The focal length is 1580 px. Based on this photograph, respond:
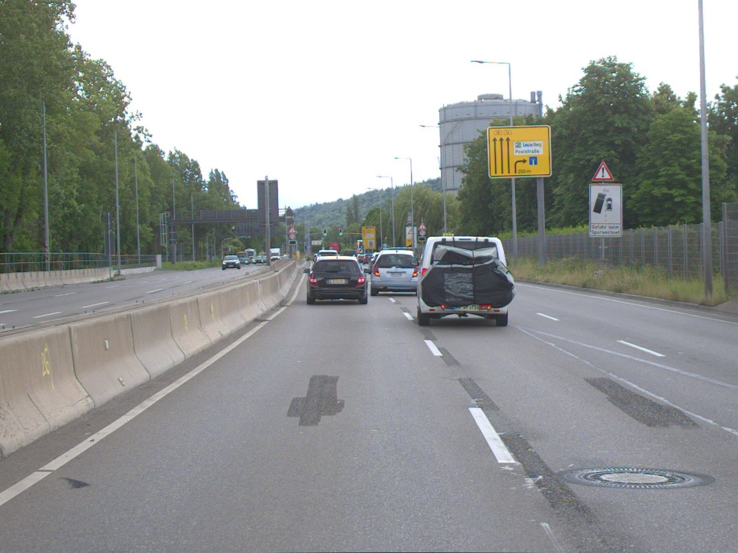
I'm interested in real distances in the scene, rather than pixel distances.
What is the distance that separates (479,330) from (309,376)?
11.5 m

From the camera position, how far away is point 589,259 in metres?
72.5

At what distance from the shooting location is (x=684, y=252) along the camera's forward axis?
5069cm

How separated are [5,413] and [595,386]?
855 centimetres

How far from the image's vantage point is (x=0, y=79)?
75.1 m

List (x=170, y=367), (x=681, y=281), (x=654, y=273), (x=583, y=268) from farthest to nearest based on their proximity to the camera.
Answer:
(x=583, y=268) > (x=654, y=273) > (x=681, y=281) > (x=170, y=367)

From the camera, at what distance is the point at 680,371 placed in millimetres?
20577

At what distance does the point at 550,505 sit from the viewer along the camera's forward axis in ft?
31.9

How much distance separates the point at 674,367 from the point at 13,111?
59.4 meters

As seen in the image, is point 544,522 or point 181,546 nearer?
point 181,546

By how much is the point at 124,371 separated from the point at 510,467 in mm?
6539

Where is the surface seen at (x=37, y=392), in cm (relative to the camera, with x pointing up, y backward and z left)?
(-96, -1312, 274)

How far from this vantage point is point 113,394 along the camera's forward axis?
15.6m

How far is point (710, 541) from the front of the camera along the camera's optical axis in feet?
28.1

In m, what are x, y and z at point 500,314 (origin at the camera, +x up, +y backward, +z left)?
(-0.74, -31.16, -2.59)

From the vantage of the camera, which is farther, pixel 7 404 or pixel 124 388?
pixel 124 388

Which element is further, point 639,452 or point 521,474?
point 639,452

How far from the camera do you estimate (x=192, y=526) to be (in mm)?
8837

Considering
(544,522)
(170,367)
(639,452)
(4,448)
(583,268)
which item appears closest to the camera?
(544,522)

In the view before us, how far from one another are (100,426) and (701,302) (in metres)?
29.2

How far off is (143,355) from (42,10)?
63250 millimetres

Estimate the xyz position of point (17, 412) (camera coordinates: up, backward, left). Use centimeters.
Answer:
(-105, -1228, 272)

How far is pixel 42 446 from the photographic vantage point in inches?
488
